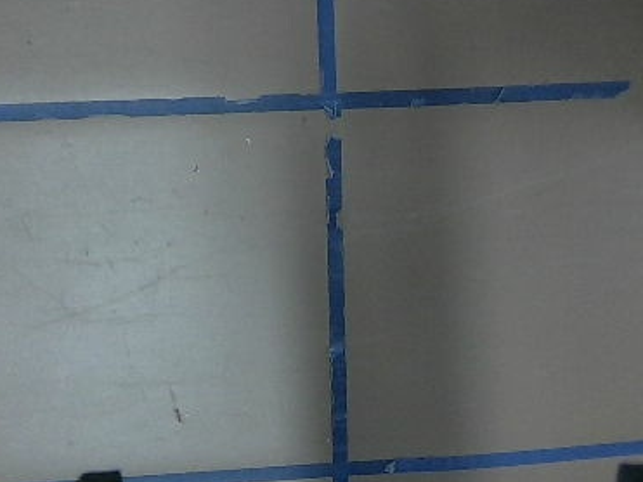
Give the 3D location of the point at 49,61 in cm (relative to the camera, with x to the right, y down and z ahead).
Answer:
(-15.7, -10.3, 45.5)

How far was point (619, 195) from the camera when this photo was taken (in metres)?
0.505

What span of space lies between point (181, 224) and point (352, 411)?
163 mm

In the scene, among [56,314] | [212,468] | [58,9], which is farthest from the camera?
[212,468]

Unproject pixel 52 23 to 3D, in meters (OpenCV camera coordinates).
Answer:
(-0.154, -0.124, 0.451)

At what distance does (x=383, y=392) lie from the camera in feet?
1.705

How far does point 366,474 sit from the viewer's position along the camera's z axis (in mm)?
531

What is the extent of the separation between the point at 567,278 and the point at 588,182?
0.062m

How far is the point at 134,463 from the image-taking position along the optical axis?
0.515 meters

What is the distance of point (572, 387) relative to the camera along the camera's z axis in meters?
0.531

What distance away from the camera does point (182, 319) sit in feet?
1.629

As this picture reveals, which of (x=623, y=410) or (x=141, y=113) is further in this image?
(x=623, y=410)

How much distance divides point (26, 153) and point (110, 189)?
0.171 feet

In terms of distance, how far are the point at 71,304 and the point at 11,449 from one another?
10.3cm

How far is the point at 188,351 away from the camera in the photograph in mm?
501

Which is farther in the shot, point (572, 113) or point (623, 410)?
point (623, 410)

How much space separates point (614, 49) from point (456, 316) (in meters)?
0.189

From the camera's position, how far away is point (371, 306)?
50.6 centimetres

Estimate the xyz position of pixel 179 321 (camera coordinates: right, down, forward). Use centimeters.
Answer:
(-8.8, 5.0, 49.7)

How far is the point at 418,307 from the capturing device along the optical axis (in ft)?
1.671

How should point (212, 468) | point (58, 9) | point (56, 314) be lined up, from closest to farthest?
point (58, 9)
point (56, 314)
point (212, 468)

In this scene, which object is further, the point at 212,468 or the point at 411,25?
the point at 212,468

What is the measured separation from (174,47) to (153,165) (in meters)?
0.070
